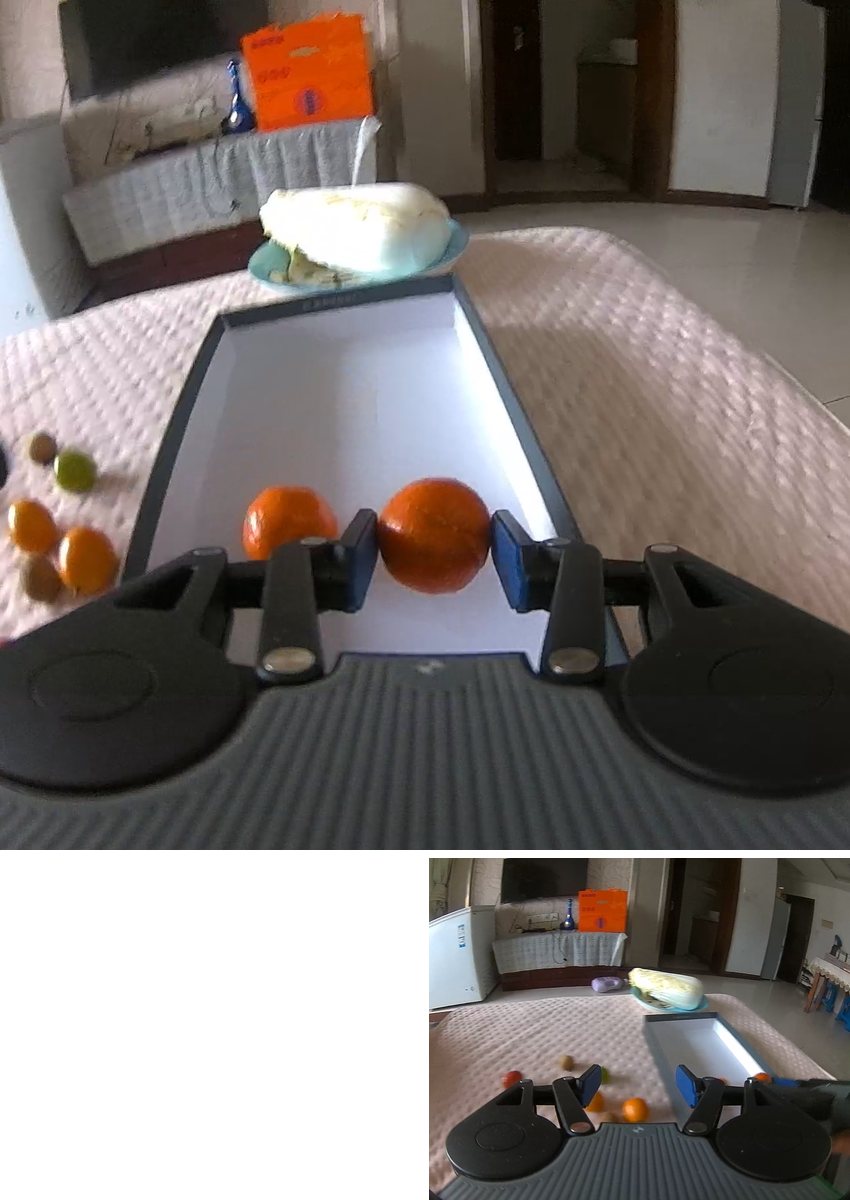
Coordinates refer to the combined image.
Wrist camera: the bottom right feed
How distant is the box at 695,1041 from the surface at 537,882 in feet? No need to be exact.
Around 7 ft.
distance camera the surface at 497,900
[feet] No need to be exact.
Around 4 ft.
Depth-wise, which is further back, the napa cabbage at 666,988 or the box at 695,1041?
The napa cabbage.
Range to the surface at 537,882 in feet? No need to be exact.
Around 4 ft.
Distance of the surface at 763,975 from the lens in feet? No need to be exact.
Around 9 ft.
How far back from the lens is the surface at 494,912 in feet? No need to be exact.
Around 4 ft.
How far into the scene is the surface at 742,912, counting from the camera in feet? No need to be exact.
Around 7 ft.
